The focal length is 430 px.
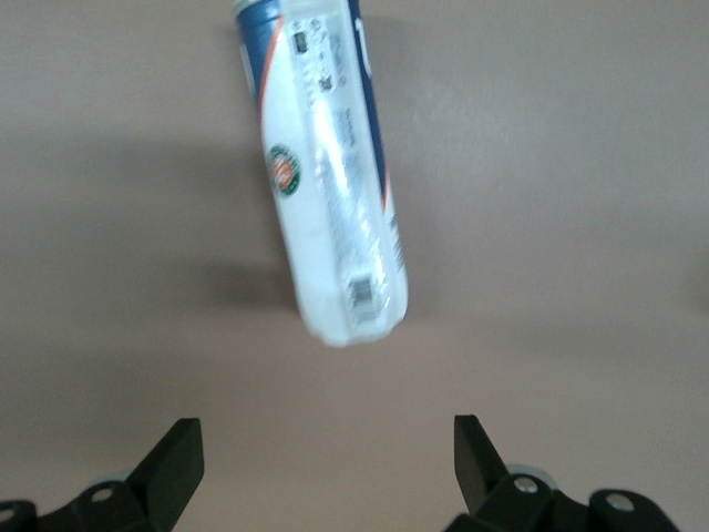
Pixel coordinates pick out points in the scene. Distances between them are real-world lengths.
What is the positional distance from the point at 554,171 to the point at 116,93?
31.8 cm

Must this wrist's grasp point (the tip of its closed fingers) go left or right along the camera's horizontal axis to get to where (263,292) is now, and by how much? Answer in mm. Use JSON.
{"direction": "left", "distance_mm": 63}

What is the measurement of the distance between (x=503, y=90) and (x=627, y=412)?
29.3cm

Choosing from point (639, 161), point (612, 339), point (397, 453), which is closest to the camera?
point (639, 161)

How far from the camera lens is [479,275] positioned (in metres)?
0.337

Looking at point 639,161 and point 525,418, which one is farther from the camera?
point 525,418

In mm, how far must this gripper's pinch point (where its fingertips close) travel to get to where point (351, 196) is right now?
133

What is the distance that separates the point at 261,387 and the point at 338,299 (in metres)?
0.141

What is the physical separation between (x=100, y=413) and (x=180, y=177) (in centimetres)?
21.9

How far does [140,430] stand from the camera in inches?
14.58

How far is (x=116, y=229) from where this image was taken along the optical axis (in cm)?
32.3

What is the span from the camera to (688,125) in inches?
12.08

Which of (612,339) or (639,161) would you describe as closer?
(639,161)

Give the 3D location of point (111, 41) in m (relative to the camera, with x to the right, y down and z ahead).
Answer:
(-0.167, -0.154, 0.288)

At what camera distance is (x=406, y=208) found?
322 millimetres

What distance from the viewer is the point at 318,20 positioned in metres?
0.227

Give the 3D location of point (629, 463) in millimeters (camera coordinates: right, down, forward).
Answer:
(247, 178, 384)

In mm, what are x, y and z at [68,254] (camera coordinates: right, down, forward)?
(-223, -10, 327)

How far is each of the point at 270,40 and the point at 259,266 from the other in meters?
0.161

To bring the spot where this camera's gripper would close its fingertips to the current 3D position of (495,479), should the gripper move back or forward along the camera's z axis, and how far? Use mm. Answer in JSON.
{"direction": "back", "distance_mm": 51}

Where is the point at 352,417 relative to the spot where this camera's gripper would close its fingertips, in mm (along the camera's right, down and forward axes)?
(7, 69, 206)

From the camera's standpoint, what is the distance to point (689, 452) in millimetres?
382

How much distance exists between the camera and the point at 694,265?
0.336 m

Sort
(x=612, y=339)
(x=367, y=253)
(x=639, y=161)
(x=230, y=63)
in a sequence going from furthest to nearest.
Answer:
(x=612, y=339) → (x=639, y=161) → (x=230, y=63) → (x=367, y=253)

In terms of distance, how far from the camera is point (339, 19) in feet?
0.755

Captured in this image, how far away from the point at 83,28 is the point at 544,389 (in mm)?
441
